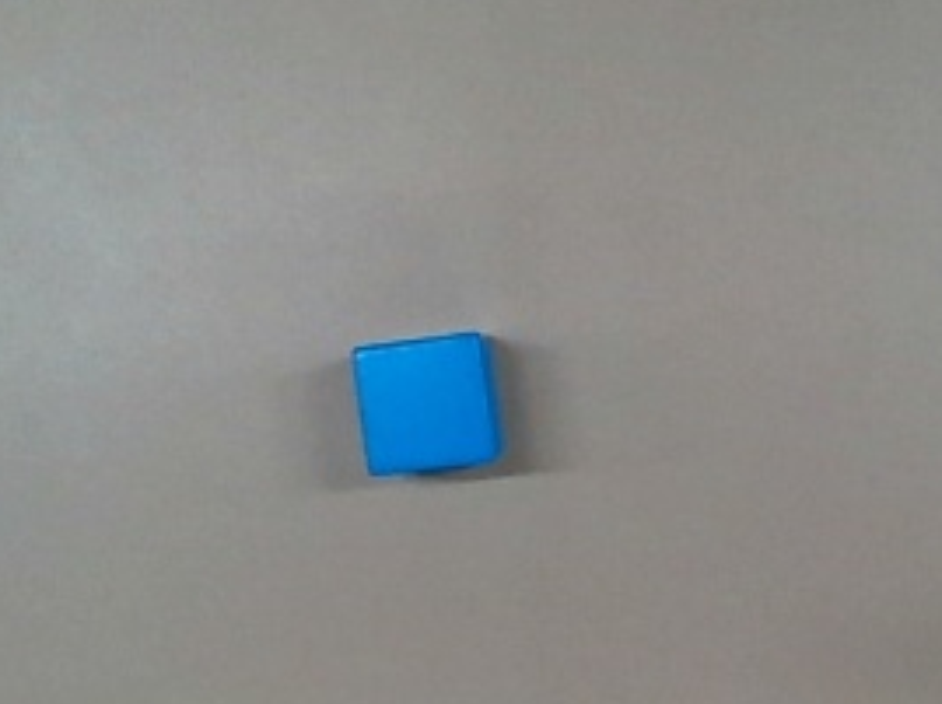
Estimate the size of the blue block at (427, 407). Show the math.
Physical span ≈ 5.6 cm
Endpoints: (359, 417), (505, 396)
Span in pixels = √((505 - 359)² + (417 - 396)²) = 148 px
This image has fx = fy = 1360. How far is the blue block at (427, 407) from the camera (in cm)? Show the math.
Depth = focal length × physical span / span in pixels = 1360 × 5.6 / 148 = 51.5 cm
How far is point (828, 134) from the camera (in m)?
0.55
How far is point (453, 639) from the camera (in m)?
0.57
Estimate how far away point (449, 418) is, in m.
0.51
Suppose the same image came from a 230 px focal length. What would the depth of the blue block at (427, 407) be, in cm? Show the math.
Depth = focal length × physical span / span in pixels = 230 × 5.6 / 148 = 8.7 cm
